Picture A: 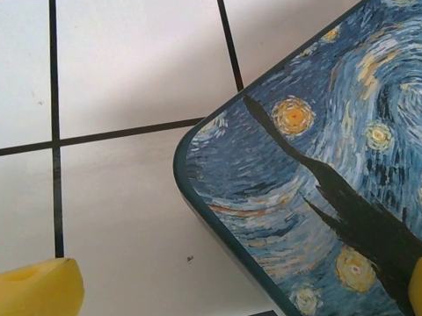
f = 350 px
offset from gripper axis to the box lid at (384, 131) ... 1.7 inches right, 1.2 inches up
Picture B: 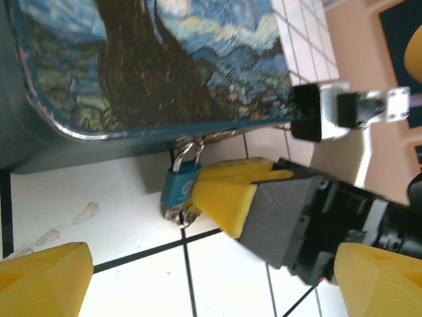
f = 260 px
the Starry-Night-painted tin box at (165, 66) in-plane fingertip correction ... 0.7 inches left, 2.4 inches up
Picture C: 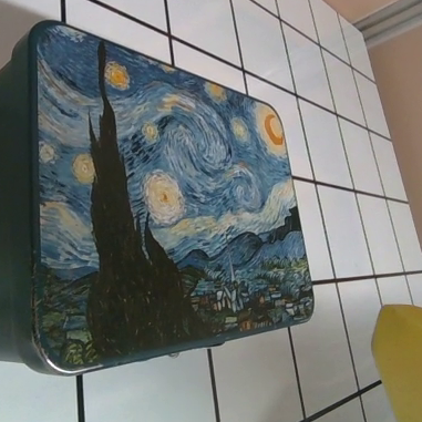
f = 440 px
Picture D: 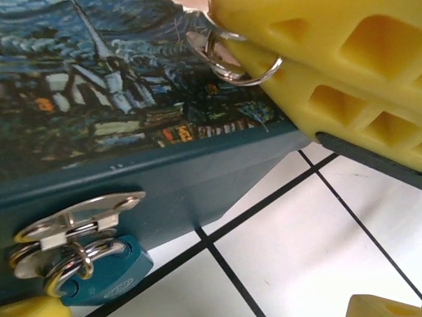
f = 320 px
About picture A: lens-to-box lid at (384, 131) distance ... 4.2 inches
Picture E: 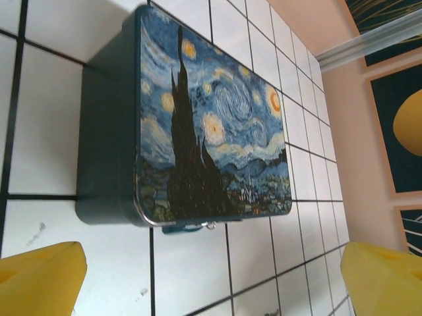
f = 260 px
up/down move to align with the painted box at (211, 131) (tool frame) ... 0.4 inches up
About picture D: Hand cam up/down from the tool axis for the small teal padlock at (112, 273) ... Up
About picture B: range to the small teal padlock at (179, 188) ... 6.1 inches
